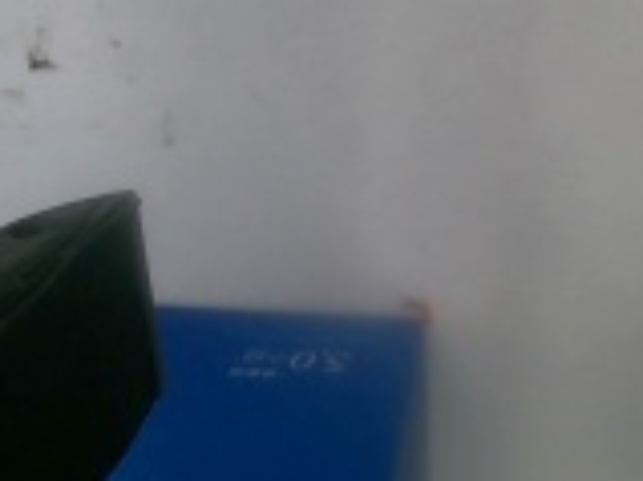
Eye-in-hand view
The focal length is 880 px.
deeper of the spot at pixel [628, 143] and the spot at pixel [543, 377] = the spot at pixel [543, 377]
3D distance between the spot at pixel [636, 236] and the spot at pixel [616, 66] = 0.055 m
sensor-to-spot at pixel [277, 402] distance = 0.253 m
